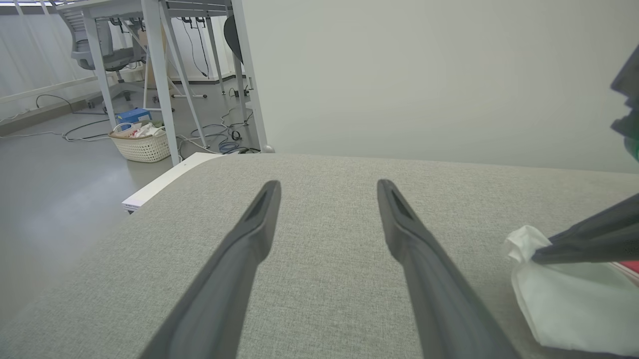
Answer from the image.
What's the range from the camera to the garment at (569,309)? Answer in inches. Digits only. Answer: 6.2
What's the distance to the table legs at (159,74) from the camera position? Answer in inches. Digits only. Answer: 37.0
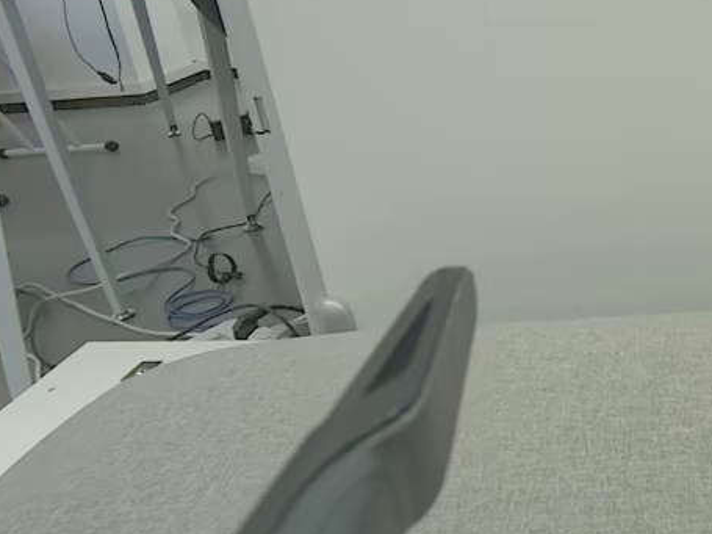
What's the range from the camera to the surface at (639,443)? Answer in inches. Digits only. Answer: 12.9
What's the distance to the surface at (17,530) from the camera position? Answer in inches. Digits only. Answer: 16.7
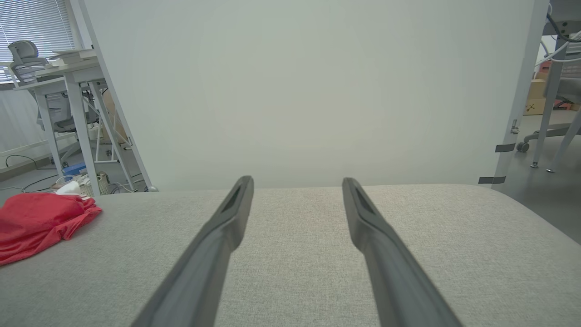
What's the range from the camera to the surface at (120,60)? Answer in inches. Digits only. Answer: 27.9
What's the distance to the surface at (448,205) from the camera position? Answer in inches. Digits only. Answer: 15.5
